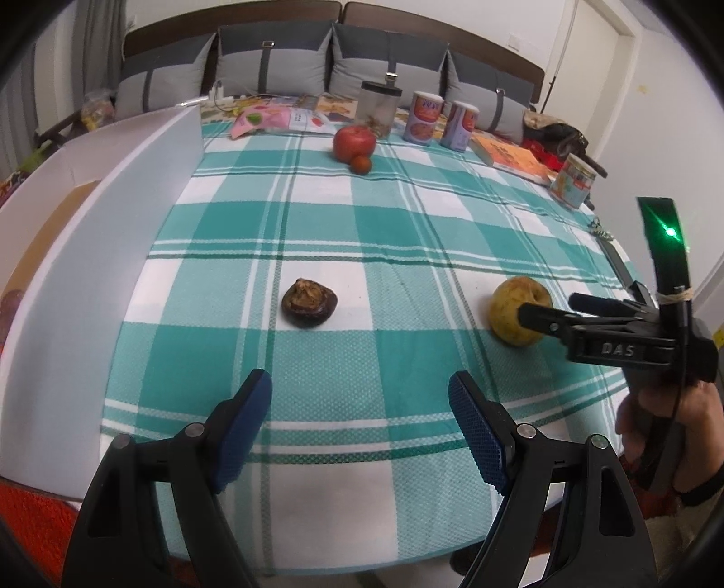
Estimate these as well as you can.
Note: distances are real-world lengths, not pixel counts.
- Distance from point (333, 162) to point (319, 234)?
- 18.8 cm
- Which object lies further away from the lens, point (444, 270) or point (467, 201)?
- point (467, 201)
- Pick the nearer of point (227, 257) and point (507, 462).
- point (507, 462)
- the depth at point (333, 162)?
- 39.9 cm
- I'd like the distance from the camera to point (369, 402).
- 18.1 cm
- What's the z-distance of point (319, 234) from the camera?
- 28.2 cm
